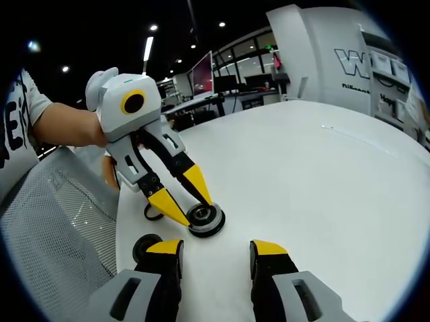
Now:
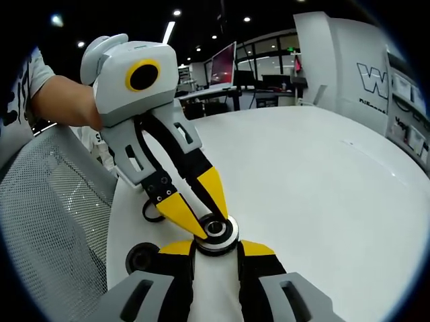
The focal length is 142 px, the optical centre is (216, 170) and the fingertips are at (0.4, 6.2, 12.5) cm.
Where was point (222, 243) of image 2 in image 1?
[208, 224]
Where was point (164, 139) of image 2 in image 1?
[156, 148]
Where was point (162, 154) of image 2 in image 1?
[156, 160]
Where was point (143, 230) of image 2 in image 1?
[146, 227]
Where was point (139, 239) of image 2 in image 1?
[143, 232]
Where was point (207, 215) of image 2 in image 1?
[196, 205]
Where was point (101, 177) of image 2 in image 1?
[104, 190]
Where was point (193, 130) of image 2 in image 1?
[178, 138]
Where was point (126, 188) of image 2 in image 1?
[129, 194]
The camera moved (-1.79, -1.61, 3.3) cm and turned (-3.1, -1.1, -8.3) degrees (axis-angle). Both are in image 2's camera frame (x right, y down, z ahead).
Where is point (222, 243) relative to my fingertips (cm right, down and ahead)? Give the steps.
In image 1: (208, 224)
Lens distortion: too large to triangulate
Depth by eye ≈ 11.1 cm
Right of the camera ≈ 0.5 cm
Down from the camera ≈ 6.3 cm
Offset = (right, down, depth) - fingertips = (0.5, 6.3, 11.1) - (0.4, 6.2, 12.5) = (0.1, 0.1, -1.4) cm
Between the fingers? yes
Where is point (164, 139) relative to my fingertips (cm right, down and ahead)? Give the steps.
In image 1: (156, 148)
Lens distortion: small
Without the rotation = (156, 148) rotated by (3.1, 1.1, 8.3) degrees = (163, 132)
Shift in y = 132 - 139 = -7 px, too small to triangulate
Depth by eye ≈ 13.1 cm
Right of the camera ≈ -5.1 cm
Down from the camera ≈ -3.0 cm
Offset = (right, down, depth) - fingertips = (-5.1, -3.0, 13.1) - (0.4, 6.2, 12.5) = (-5.5, -9.2, 0.6) cm
Between the fingers? no
